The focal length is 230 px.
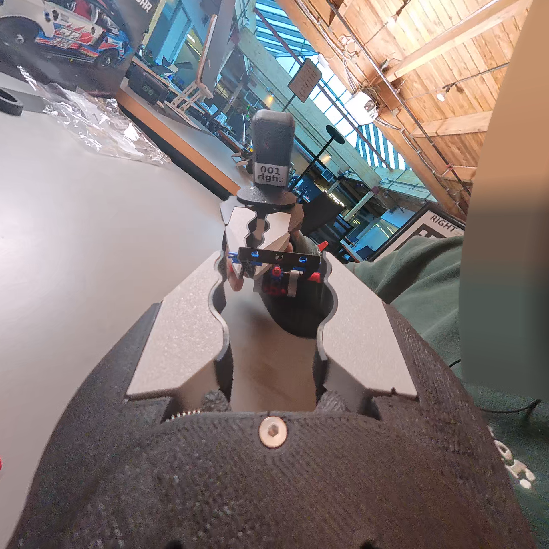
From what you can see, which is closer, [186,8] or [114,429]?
[114,429]

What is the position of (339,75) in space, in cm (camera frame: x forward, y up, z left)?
(448.0, 387.9, -127.1)

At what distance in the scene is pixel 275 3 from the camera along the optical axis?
4337 mm

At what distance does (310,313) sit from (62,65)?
64.5 centimetres

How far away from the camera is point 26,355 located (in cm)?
13.9

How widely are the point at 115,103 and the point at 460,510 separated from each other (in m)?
0.766

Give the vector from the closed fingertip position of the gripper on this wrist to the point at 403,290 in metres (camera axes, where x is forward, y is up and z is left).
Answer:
(0.227, -0.041, -0.212)

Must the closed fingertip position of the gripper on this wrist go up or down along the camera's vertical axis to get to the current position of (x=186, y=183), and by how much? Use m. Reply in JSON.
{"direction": "up", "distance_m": 0.221}

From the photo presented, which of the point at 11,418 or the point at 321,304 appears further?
the point at 321,304

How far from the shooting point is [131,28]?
0.467 m

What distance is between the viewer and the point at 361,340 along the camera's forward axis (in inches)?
3.01

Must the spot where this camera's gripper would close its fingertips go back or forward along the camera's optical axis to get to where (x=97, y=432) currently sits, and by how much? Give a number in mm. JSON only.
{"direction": "back", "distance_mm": 99}

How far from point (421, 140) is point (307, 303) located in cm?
579.9

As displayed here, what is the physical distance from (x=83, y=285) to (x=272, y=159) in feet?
0.740

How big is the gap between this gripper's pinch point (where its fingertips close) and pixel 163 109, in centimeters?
95.5

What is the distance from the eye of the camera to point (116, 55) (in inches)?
18.84

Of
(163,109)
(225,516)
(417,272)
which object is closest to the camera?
(225,516)

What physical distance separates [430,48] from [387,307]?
4631mm

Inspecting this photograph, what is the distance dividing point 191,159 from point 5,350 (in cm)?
63.7

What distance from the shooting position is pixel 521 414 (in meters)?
0.182

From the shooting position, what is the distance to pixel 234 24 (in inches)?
187.33

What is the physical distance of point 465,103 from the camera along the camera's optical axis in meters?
3.505

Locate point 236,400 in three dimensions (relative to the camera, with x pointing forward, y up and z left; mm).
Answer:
(215, -118, 35)

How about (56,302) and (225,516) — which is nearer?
(225,516)

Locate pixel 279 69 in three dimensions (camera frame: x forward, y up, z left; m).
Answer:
(4.991, 4.434, -0.108)

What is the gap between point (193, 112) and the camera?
4.860 m

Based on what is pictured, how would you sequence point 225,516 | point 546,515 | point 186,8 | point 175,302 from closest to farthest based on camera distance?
point 225,516, point 175,302, point 546,515, point 186,8
